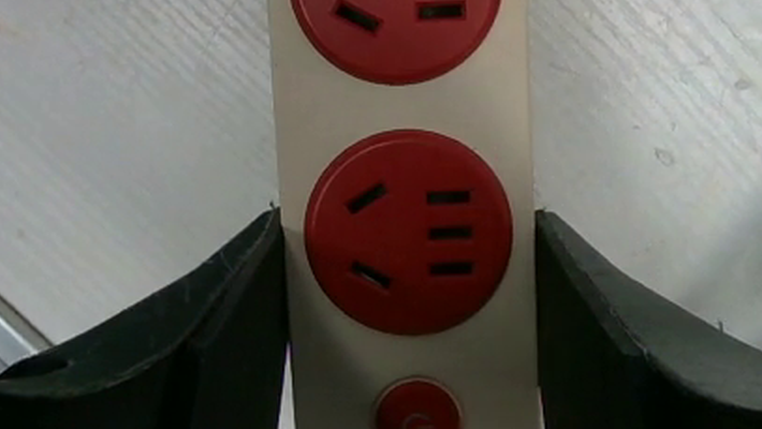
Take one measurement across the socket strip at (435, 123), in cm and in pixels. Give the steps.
Physical size ≈ 4.3 cm
Opposite edges: (278, 131), (529, 119)
Size in the image = √((529 - 278)² + (131 - 119)²) = 251 px
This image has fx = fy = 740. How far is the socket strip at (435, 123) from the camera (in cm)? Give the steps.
Depth = focal length · physical size / size in the image = 740 · 4.3 / 251 = 12.7 cm
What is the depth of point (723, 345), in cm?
8.3
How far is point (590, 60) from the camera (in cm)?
17.6
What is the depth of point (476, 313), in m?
0.128
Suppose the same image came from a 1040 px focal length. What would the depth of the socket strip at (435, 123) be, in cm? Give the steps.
Depth = focal length · physical size / size in the image = 1040 · 4.3 / 251 = 17.8 cm
